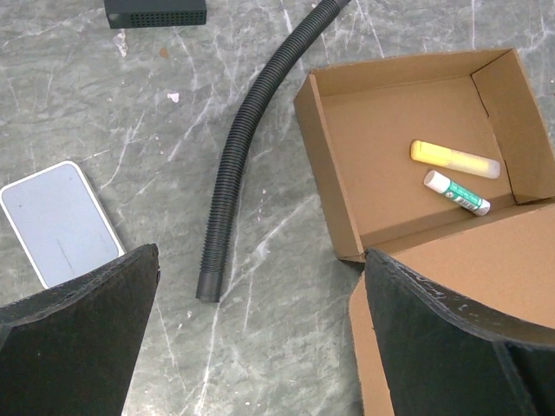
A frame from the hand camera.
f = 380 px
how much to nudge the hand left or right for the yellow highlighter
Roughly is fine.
18 cm right
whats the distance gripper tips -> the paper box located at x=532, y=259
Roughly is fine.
39 cm
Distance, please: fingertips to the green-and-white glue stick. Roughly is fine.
34 cm
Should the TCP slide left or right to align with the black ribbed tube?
left
